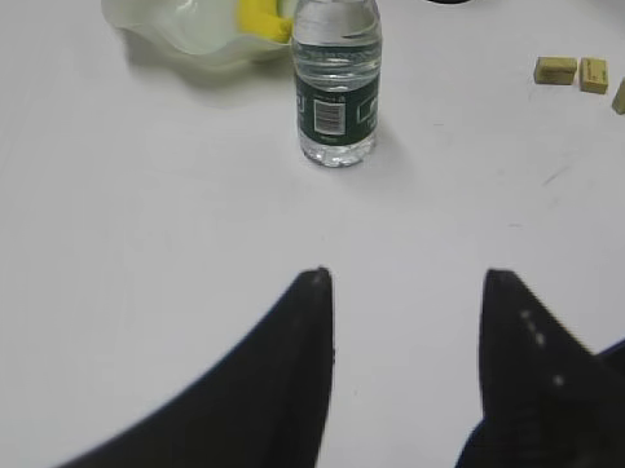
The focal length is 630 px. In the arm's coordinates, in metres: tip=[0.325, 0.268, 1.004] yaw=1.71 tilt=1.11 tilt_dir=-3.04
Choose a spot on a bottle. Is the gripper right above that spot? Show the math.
Bottle: pixel (335, 39)
Going straight down, the gripper lands: below the image
Gap right in the image ≈ -0.028 m
Gap up in the image ≈ 0.252 m
Image right, in the arm's axes = (cos(yaw), sin(yaw)) = (cos(1.71), sin(1.71)) = (-0.139, 0.990)
Image up, in the arm's axes = (-sin(yaw), cos(yaw)) = (-0.990, -0.139)
Move = gap right * image right + gap up * image up = -0.028 * (-0.139, 0.990) + 0.252 * (-0.990, -0.139) = (-0.246, -0.063) m
New position = tip + move = (0.325, 0.268) + (-0.246, -0.063) = (0.079, 0.205) m
Distance to move = sqrt((-0.246)^2 + (-0.063)^2) = 0.254 m
Lined up (within 0.02 m)? 0.254 >= 0.02, so no
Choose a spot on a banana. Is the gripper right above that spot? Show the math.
Banana: pixel (258, 18)
Going straight down, the gripper lands: below the image
Gap right in the image ≈ -0.097 m
Gap up in the image ≈ 0.369 m
Image right, in the arm's axes = (cos(yaw), sin(yaw)) = (cos(1.71), sin(1.71)) = (-0.139, 0.990)
Image up, in the arm's axes = (-sin(yaw), cos(yaw)) = (-0.990, -0.139)
Move = gap right * image right + gap up * image up = -0.097 * (-0.139, 0.990) + 0.369 * (-0.990, -0.139) = (-0.352, -0.147) m
New position = tip + move = (0.325, 0.268) + (-0.352, -0.147) = (-0.027, 0.121) m
Distance to move = sqrt((-0.352)^2 + (-0.147)^2) = 0.381 m
Lined up (within 0.02 m)? 0.381 >= 0.02, so no
